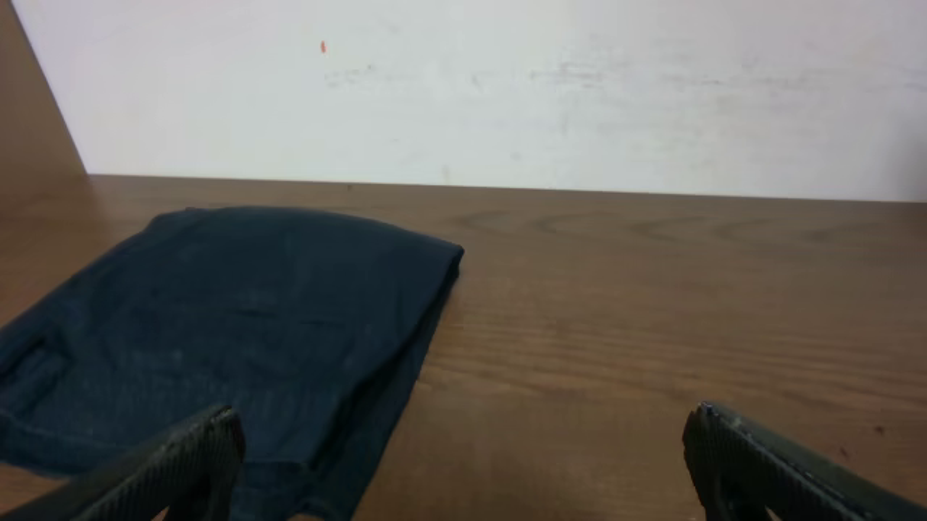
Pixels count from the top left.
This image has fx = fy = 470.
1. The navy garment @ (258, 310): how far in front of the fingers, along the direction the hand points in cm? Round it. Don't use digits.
twenty centimetres
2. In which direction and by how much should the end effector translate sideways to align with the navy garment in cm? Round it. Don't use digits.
left: fourteen centimetres
